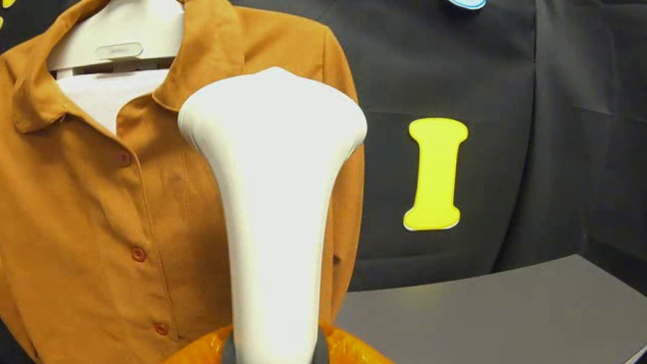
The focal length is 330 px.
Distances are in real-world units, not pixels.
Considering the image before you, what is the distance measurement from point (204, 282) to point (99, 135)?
182 mm

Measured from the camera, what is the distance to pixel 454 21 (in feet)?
2.42

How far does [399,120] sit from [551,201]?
584 mm

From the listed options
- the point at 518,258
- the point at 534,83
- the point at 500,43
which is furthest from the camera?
the point at 518,258

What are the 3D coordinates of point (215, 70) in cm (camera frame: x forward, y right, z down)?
(24.8, -8.5, -10.5)

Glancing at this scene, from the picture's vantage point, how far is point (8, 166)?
221 millimetres

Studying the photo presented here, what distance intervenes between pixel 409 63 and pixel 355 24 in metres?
0.17

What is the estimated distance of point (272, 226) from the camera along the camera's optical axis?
115mm

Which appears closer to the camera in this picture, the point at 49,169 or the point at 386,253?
the point at 49,169

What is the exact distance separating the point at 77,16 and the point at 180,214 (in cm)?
25.7

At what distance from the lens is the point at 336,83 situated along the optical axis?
297mm

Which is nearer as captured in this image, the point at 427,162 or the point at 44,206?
the point at 44,206

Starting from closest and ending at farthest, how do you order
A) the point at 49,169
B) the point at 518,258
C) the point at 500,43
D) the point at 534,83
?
the point at 49,169
the point at 500,43
the point at 534,83
the point at 518,258

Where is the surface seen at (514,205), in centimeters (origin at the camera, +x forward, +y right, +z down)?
(94.5, 61.7, 8.4)

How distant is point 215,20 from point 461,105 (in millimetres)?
717

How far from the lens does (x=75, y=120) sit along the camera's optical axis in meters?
0.23

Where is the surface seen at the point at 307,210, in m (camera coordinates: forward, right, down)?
(0.121, -0.006, 0.012)

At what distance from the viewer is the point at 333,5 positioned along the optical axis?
667mm

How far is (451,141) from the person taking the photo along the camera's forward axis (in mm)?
818

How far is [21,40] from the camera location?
476 mm

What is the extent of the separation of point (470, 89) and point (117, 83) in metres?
0.82

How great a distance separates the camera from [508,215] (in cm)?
94.6
